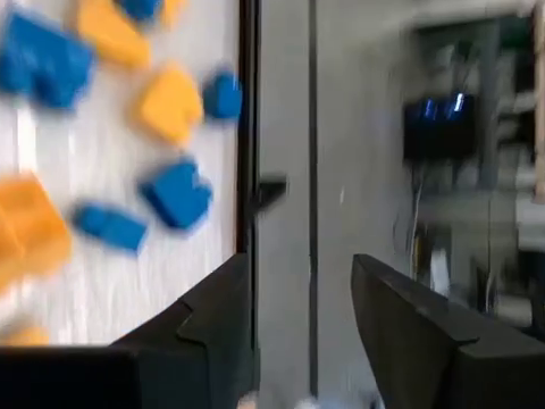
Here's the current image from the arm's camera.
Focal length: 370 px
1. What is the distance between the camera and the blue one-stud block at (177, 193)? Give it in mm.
362 millimeters.
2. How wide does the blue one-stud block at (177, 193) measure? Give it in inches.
2.2 inches.
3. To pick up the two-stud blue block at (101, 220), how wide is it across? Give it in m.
0.029 meters.
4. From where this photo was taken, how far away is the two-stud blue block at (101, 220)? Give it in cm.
31.4 centimeters.
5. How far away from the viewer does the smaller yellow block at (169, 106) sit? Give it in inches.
13.9 inches.
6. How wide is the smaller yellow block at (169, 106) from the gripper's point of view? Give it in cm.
6.3 centimeters.
